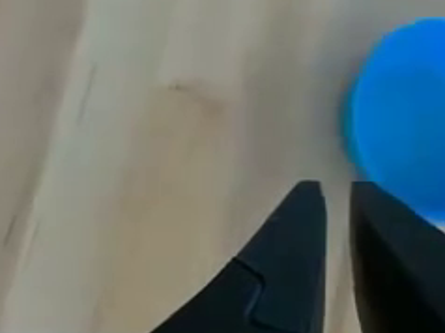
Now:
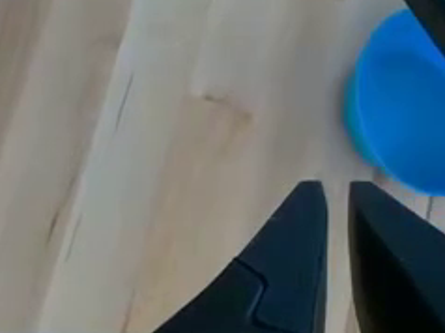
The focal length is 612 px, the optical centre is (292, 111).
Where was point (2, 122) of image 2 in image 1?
out of view
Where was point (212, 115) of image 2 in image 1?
[182, 105]
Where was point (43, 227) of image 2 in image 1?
[2, 230]
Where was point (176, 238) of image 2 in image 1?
[146, 238]
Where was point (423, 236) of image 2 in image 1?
on the gripper
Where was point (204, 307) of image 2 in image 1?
on the gripper
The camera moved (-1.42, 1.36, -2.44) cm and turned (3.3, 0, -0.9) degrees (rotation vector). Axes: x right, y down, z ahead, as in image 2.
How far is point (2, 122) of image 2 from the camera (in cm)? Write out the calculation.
Match in image 1: out of view, so can't triangulate
Depth by eye: about 33.6 cm
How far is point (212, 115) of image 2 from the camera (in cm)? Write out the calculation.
Match in image 1: (182, 105)
Lens distortion: small
With the camera's turn undone = (182, 105) rotated by (-3.3, 0, 0.9) degrees = (182, 139)
Parallax in x = 182 - 212 = -30 px
Pixels from centre = 182 - 292 = -110 px
Depth = (focal length * move right - pixels from centre * move ahead) / parallax = (612 * (-1.42) - (-110) * (-2.44)) / (-30) = (-869.04 - 268.4) / (-30) = -1137.44 / (-30) = 37.9 cm
